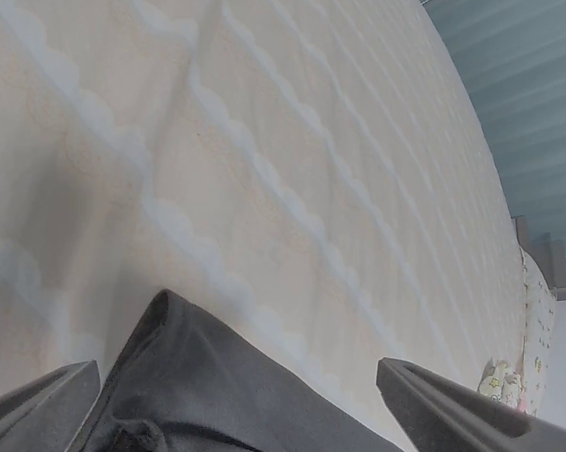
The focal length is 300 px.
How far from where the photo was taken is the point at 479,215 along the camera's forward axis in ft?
2.200

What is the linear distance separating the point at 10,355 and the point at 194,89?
160 mm

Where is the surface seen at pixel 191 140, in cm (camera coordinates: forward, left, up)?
(15.4, 4.9, 4.6)

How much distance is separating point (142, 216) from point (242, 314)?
0.077 m

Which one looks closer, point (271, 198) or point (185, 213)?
point (185, 213)

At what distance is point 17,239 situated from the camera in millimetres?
89

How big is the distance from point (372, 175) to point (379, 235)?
5.8 centimetres

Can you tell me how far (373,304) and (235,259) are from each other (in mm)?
152

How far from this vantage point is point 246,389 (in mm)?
151

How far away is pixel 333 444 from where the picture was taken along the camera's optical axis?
0.198m

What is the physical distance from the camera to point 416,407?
73mm

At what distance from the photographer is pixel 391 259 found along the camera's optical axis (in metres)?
0.296

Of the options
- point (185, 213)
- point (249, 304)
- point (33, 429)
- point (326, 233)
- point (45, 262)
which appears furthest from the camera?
point (326, 233)

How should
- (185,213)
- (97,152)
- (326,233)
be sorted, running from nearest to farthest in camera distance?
1. (97,152)
2. (185,213)
3. (326,233)

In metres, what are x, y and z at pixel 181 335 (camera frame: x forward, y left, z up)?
(0.127, 0.044, -0.050)

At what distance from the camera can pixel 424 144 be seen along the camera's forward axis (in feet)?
1.440

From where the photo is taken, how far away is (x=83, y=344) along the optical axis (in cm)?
10.1

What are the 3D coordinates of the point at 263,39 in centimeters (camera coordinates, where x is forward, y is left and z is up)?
(21.4, 1.1, 14.6)

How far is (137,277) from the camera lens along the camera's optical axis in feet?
0.405

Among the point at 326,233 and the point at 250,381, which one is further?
the point at 326,233

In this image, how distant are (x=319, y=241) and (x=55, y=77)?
0.189m

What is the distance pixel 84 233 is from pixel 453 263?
49.3 centimetres

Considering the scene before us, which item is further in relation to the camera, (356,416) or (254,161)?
(356,416)
